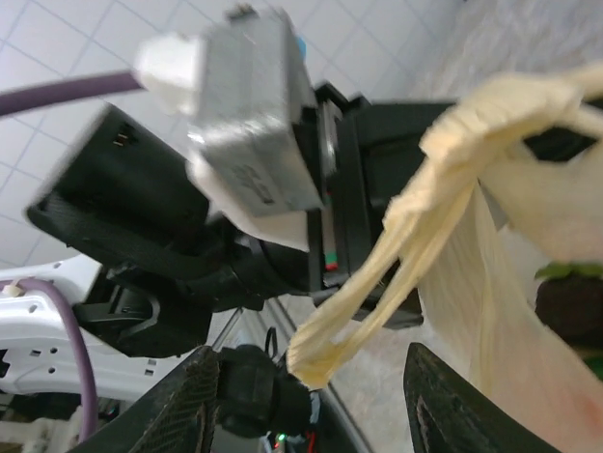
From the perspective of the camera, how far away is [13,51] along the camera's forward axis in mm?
506

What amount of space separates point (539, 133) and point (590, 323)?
211mm

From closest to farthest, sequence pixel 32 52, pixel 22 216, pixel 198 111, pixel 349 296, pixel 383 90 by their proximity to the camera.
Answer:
pixel 198 111 < pixel 349 296 < pixel 32 52 < pixel 22 216 < pixel 383 90

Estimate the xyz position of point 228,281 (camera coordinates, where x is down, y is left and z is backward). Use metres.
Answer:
(0.028, 0.038, -0.195)

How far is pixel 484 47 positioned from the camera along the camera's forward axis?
0.562 meters

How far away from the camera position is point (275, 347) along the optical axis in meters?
0.589

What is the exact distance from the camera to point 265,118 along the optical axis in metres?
0.082

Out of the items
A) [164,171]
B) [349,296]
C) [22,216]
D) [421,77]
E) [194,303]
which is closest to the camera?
[349,296]

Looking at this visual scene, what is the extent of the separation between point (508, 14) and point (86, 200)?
64.2 cm

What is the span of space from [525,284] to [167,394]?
36.8 cm

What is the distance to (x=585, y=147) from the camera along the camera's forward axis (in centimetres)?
12.3

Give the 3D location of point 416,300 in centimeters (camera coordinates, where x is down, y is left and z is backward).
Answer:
(2.9, -4.6, -15.0)

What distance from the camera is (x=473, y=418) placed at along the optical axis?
0.062 m

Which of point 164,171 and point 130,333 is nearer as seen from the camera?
point 164,171

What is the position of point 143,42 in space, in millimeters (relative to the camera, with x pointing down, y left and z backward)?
(-274, 236, -558)

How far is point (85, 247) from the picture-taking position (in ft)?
0.530

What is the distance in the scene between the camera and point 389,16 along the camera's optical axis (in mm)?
683

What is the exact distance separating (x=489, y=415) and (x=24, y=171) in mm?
676

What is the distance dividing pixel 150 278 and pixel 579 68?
1.616 feet

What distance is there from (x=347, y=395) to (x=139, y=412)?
43.1 cm

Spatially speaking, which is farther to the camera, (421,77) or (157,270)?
(421,77)

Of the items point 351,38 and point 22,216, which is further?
point 351,38

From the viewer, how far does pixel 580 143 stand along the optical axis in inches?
4.80
